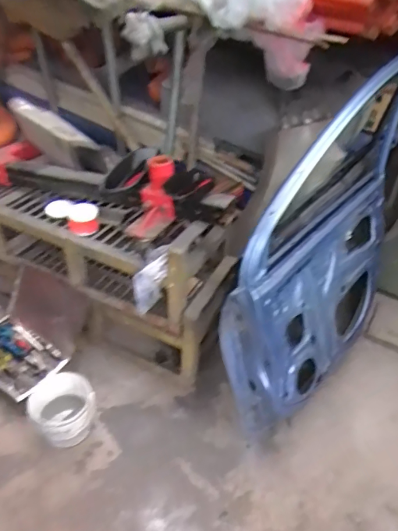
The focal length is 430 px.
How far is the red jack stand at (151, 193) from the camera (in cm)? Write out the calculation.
Edges: (170, 156), (144, 240)
Physical span: about 30.3 cm
Apparent span = sqrt((170 - 144)^2 + (240 - 156)^2) = 88 px
Depth = focal length * physical span / apparent span = 430 * 30.3 / 88 = 148.1 cm
